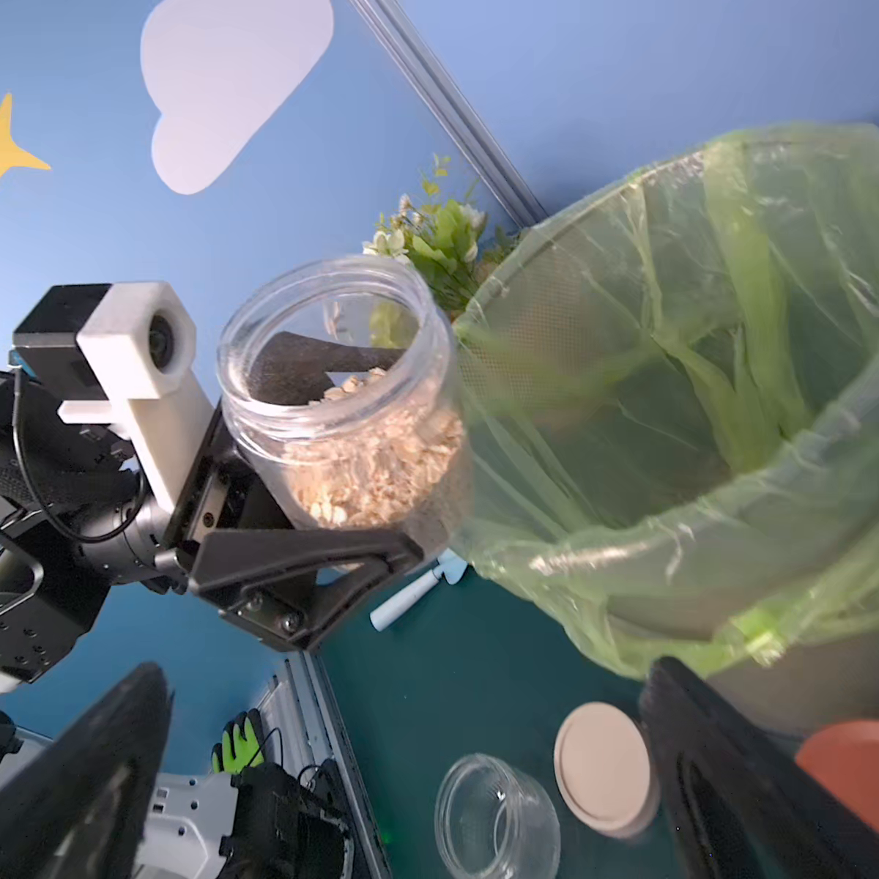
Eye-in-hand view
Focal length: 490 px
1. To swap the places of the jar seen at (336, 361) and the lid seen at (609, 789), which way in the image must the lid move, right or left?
left
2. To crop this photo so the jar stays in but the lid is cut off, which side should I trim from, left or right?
right
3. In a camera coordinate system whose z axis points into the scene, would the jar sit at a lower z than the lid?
yes
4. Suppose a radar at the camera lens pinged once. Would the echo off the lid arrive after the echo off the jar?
yes
